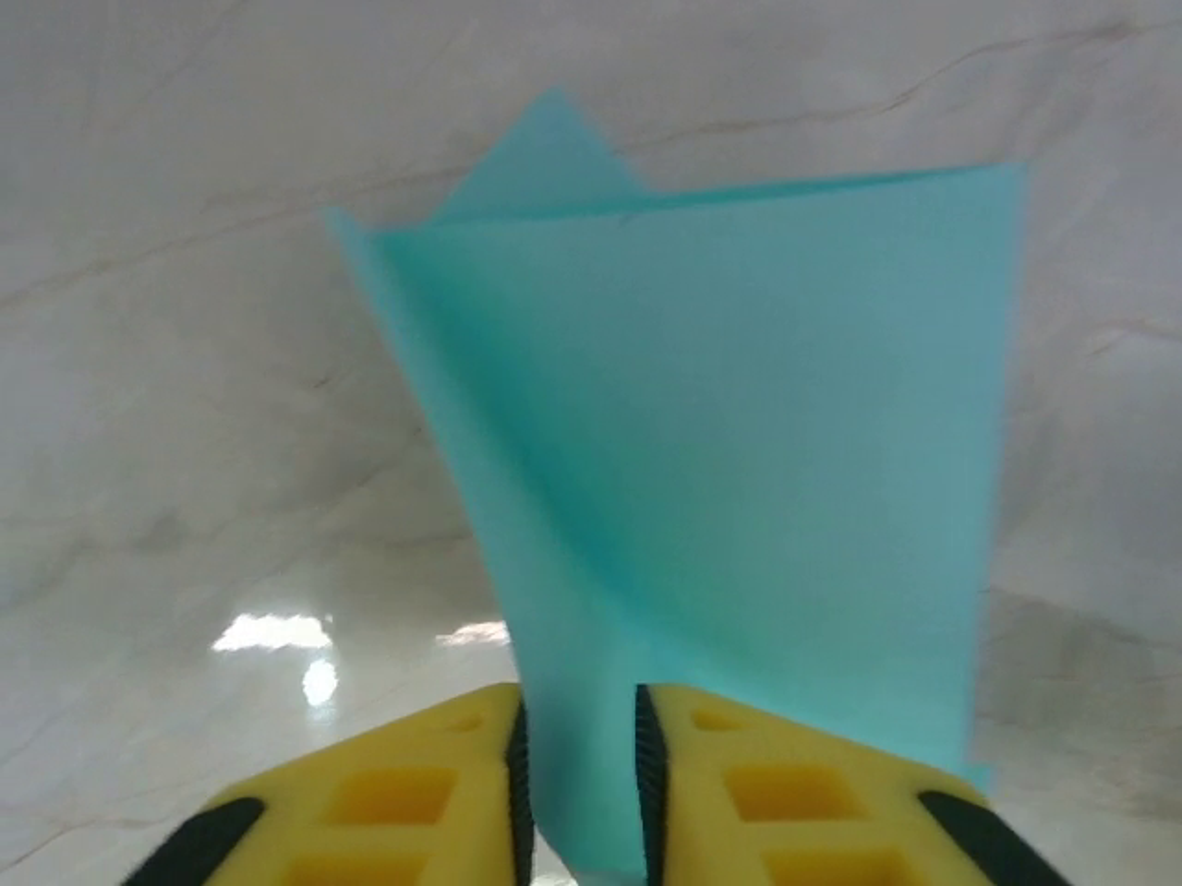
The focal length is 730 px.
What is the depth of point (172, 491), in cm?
10.2
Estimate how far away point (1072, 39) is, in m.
0.11
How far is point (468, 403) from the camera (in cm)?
10.8
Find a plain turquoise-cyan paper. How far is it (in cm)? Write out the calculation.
Position in the image: (711, 407)
Edge pixels: (472, 522), (1001, 359)
Size in pixels = sqrt((1001 - 472)^2 + (522 - 359)^2) = 554 px
Physical size: about 9.1 cm
Distance = focal length * physical size / size in pixels = 730 * 9.1 / 554 = 12.0 cm
